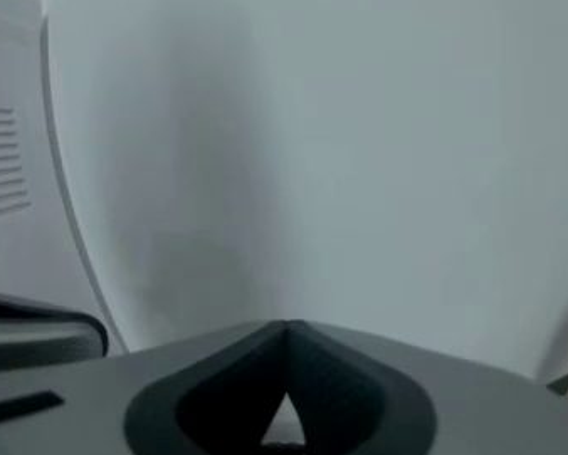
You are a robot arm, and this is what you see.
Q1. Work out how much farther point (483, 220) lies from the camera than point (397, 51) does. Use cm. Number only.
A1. 3.4

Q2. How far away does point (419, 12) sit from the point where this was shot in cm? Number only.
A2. 16.5

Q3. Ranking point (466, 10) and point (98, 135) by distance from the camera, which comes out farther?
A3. point (98, 135)

